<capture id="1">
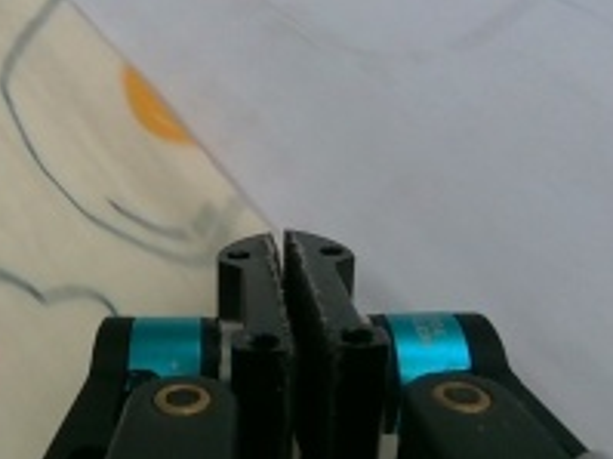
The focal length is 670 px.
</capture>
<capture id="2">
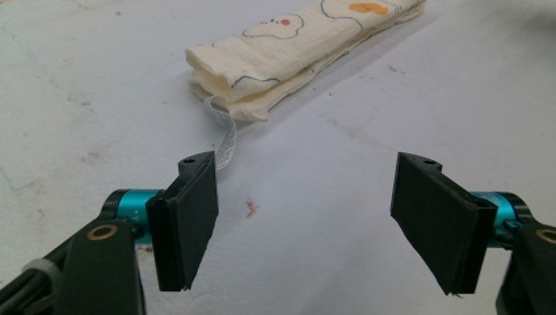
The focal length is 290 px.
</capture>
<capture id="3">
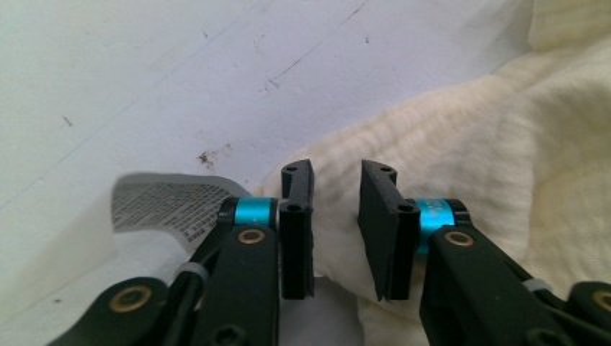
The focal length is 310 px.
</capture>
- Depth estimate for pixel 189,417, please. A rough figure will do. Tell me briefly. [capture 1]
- Somewhere near 0.06 metres.
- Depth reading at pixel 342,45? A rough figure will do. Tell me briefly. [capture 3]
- Approximately 0.14 metres.
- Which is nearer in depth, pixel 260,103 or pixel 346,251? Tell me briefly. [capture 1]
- Pixel 346,251, it seems.
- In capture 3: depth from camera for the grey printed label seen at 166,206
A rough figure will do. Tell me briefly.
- I'd estimate 0.11 metres.
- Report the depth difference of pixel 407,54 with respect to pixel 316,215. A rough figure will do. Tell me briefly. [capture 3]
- 0.04 metres.
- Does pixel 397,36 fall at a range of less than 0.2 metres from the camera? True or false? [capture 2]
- False
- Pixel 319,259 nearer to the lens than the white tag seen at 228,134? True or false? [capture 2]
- True
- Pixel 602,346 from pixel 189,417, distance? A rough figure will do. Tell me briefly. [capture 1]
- Approximately 0.07 metres.
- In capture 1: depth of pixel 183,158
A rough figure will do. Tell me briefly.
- Close to 0.13 metres.
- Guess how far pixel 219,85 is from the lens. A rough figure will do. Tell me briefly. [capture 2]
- I'd say 0.19 metres.
